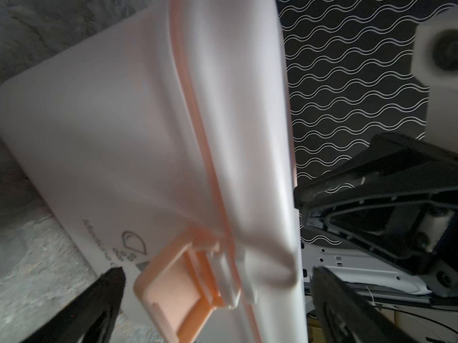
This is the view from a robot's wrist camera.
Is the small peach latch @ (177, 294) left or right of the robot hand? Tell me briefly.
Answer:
I'd say left.
